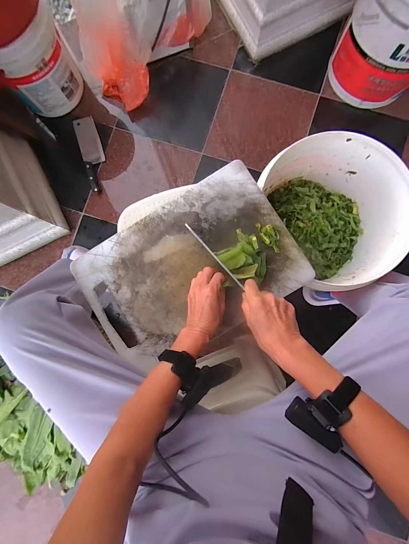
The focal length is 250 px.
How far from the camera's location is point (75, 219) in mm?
834

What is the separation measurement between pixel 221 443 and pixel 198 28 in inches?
42.34

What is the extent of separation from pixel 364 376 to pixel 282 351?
0.130 metres

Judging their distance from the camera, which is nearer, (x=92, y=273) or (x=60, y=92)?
(x=92, y=273)

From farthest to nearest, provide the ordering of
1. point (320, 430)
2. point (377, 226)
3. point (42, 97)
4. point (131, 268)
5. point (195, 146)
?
point (195, 146), point (42, 97), point (377, 226), point (131, 268), point (320, 430)

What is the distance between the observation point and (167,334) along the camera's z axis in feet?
1.589

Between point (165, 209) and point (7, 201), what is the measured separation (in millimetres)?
434

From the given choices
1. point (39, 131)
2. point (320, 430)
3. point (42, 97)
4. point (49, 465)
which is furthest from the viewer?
point (39, 131)

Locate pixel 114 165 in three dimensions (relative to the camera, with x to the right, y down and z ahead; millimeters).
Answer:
(-296, -349, 834)

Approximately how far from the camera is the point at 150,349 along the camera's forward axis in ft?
1.600

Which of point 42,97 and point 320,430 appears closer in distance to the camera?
point 320,430

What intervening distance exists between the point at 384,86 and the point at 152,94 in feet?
2.339

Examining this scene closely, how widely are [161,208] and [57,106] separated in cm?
65.0

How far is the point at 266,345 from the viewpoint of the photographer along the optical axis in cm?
35.7

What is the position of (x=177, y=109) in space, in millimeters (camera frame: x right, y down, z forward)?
(-103, -613, 957)

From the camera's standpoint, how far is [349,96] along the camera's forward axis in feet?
2.638

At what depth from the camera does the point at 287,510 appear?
0.830ft

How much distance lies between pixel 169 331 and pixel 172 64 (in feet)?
2.938

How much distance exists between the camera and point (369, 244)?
62.7cm

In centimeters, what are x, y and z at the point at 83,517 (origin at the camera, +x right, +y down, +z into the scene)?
(-10.8, 21.9, 22.6)

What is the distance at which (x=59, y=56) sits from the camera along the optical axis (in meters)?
0.730

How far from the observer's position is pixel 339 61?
29.55 inches

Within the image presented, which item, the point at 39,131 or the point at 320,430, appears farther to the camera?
the point at 39,131
